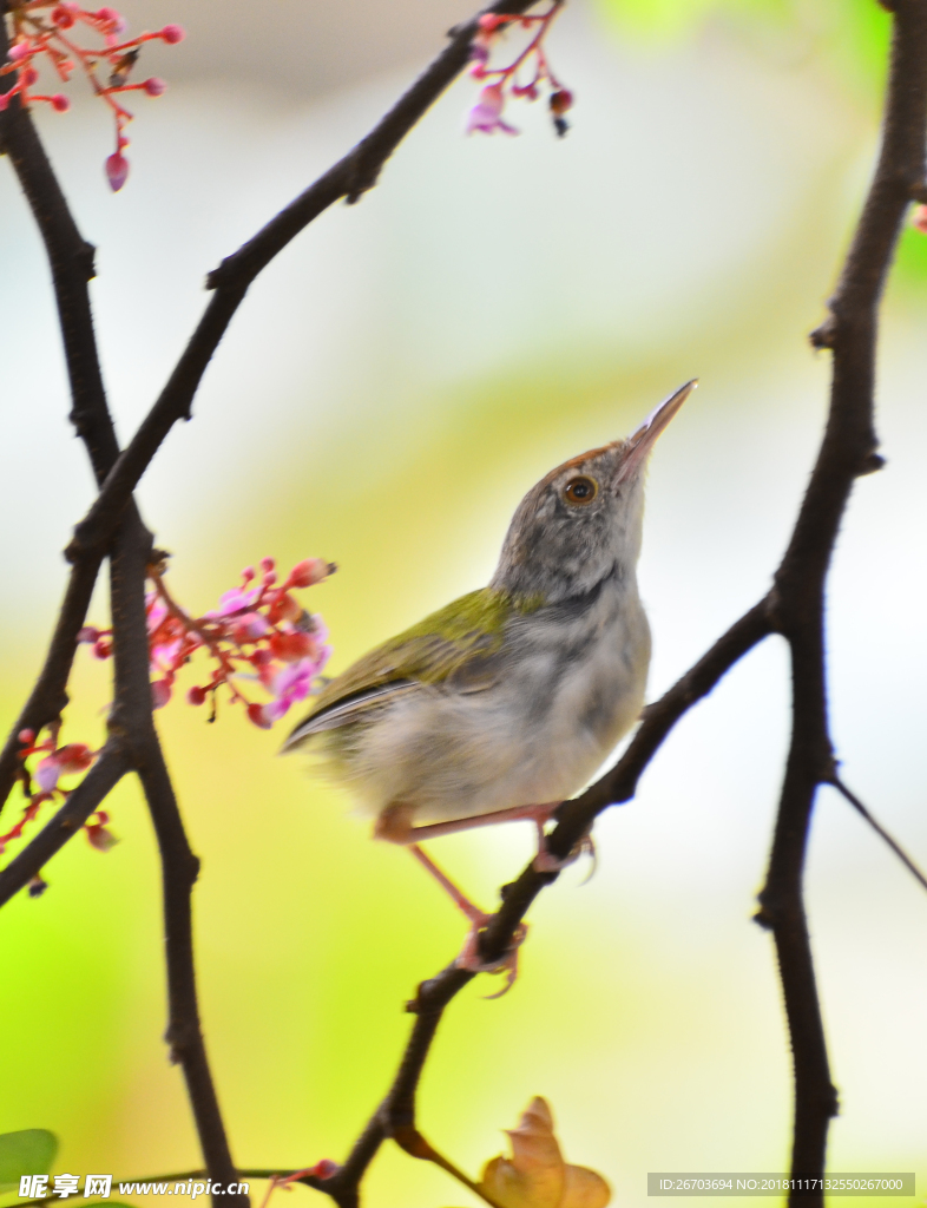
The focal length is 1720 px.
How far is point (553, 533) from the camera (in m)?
0.268
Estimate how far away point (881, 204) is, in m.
0.181
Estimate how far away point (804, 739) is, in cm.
18.4
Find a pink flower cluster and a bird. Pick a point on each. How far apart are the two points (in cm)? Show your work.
Pink flower cluster: pixel (238, 641), depth ~ 21.4 cm
Bird: pixel (505, 674), depth ~ 24.6 cm
Difference in the image plane ~ 3.4 cm
Depth difference = 24.6 - 21.4 = 3.2 cm
Distance = sqrt(difference in the image plane**2 + depth difference**2) = sqrt(3.4**2 + 3.2**2) = 4.7 cm
